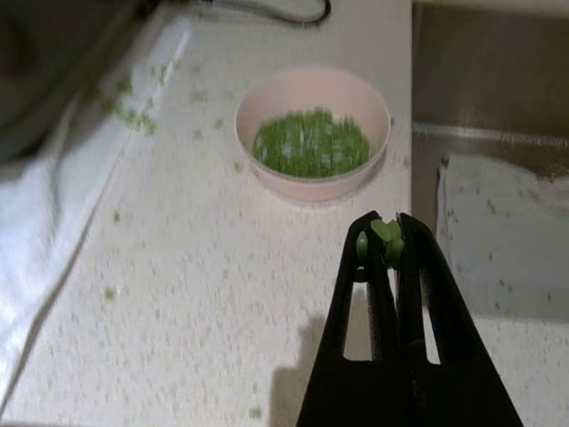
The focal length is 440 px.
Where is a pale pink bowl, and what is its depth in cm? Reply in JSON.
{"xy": [301, 89], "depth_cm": 36.6}
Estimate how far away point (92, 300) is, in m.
0.297
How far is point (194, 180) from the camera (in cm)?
35.0
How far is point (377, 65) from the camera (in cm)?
42.6
